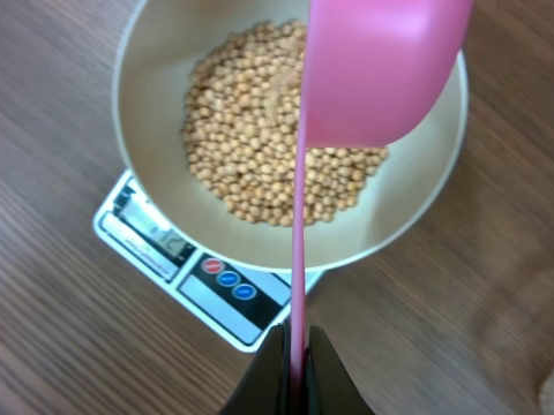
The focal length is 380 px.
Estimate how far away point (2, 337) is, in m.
0.282
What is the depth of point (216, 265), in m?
0.260
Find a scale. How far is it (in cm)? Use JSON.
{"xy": [236, 295], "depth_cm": 26.1}
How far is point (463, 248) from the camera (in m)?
0.276
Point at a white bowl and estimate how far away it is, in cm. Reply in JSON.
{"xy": [177, 28], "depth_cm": 19.9}
